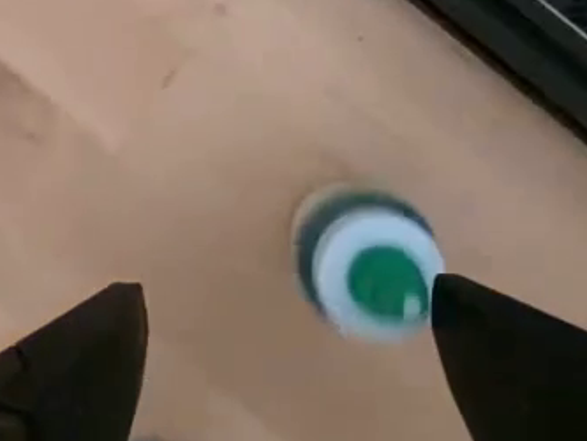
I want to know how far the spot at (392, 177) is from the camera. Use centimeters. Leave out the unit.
20.7

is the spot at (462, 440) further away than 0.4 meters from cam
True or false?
false

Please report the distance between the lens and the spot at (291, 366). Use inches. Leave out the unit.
8.5

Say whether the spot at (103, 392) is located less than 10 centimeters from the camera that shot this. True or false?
true

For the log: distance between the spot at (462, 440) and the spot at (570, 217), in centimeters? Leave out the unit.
9.0

